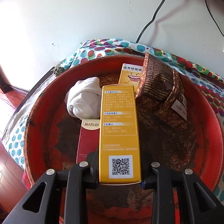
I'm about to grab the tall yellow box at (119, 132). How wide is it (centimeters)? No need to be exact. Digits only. 3
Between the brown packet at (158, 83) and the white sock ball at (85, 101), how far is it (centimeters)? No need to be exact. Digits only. 10
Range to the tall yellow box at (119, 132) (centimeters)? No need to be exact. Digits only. 8
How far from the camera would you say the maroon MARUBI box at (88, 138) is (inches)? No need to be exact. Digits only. 5
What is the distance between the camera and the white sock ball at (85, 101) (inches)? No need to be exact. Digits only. 6
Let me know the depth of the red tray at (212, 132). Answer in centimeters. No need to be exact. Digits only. 15
